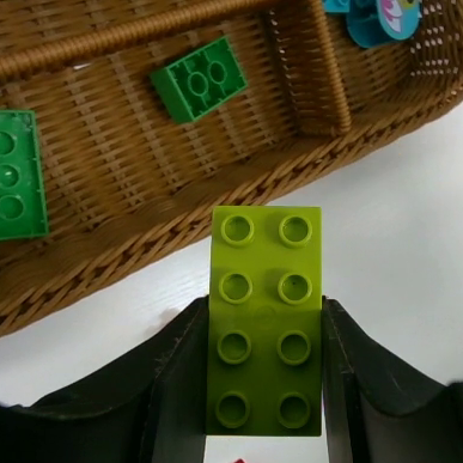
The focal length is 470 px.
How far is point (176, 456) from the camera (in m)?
0.09
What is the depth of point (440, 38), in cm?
33.7
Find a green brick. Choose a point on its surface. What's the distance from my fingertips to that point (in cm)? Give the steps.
Where the fingertips would meet: pixel (266, 307), depth ≈ 14.9 cm
Green brick: pixel (263, 375), depth ≈ 12.9 cm
Forward = object depth - fingertip depth = 12.9 - 14.9 = -2.0 cm
Right of the fingertips ≈ 0.0 cm
Down from the fingertips ≈ 1.6 cm
Total distance = sqrt(forward^2 + right^2 + down^2) = sqrt((-2.0)^2 + 0.0^2 + 1.6^2) = 2.6 cm
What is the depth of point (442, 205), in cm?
43.3
